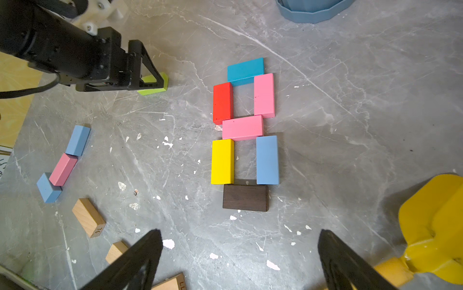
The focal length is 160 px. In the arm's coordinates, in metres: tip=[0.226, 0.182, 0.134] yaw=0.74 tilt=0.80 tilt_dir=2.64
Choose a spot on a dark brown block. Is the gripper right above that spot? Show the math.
Dark brown block: at (246, 197)
Where the gripper would land: (268, 216)
Error right in the image ~ -0.024 m
Error up in the image ~ 0.020 m
Image right, in the arm's axes = (cos(yaw), sin(yaw)) = (cos(0.74), sin(0.74)) = (0.738, 0.674)
Image up, in the arm's axes = (-sin(yaw), cos(yaw)) = (-0.674, 0.738)
Move = error right * image right + error up * image up = -0.024 * (0.738, 0.674) + 0.020 * (-0.674, 0.738) = (-0.031, -0.001) m
Goal = tip + move = (0.226, 0.182) + (-0.031, -0.001) = (0.195, 0.181) m
Length of the move = sqrt((-0.031)**2 + (-0.001)**2) = 0.031 m
Lined up (within 0.02 m)? 0.031 >= 0.02, so no
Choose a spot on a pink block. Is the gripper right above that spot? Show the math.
Pink block: at (240, 129)
Where the gripper would land: (268, 216)
Error right in the image ~ -0.033 m
Error up in the image ~ 0.108 m
Image right, in the arm's axes = (cos(yaw), sin(yaw)) = (cos(0.74), sin(0.74)) = (0.738, 0.674)
Image up, in the arm's axes = (-sin(yaw), cos(yaw)) = (-0.674, 0.738)
Move = error right * image right + error up * image up = -0.033 * (0.738, 0.674) + 0.108 * (-0.674, 0.738) = (-0.097, 0.057) m
Goal = tip + move = (0.226, 0.182) + (-0.097, 0.057) = (0.129, 0.239) m
Length of the move = sqrt((-0.097)**2 + 0.057**2) = 0.113 m
Lined up (within 0.02 m)? 0.113 >= 0.02, so no
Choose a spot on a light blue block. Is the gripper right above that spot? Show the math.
Light blue block: at (266, 142)
Where the gripper would land: (268, 216)
Error right in the image ~ 0.004 m
Error up in the image ~ 0.087 m
Image right, in the arm's axes = (cos(yaw), sin(yaw)) = (cos(0.74), sin(0.74)) = (0.738, 0.674)
Image up, in the arm's axes = (-sin(yaw), cos(yaw)) = (-0.674, 0.738)
Move = error right * image right + error up * image up = 0.004 * (0.738, 0.674) + 0.087 * (-0.674, 0.738) = (-0.056, 0.067) m
Goal = tip + move = (0.226, 0.182) + (-0.056, 0.067) = (0.170, 0.249) m
Length of the move = sqrt((-0.056)**2 + 0.067**2) = 0.087 m
Lined up (within 0.02 m)? 0.087 >= 0.02, so no
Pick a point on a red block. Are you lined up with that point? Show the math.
Red block: at (222, 113)
Where the gripper would land: (268, 216)
Error right in the image ~ -0.060 m
Error up in the image ~ 0.136 m
Image right, in the arm's axes = (cos(yaw), sin(yaw)) = (cos(0.74), sin(0.74)) = (0.738, 0.674)
Image up, in the arm's axes = (-sin(yaw), cos(yaw)) = (-0.674, 0.738)
Move = error right * image right + error up * image up = -0.060 * (0.738, 0.674) + 0.136 * (-0.674, 0.738) = (-0.136, 0.060) m
Goal = tip + move = (0.226, 0.182) + (-0.136, 0.060) = (0.090, 0.242) m
Length of the move = sqrt((-0.136)**2 + 0.060**2) = 0.149 m
Lined up (within 0.02 m)? 0.149 >= 0.02, so no
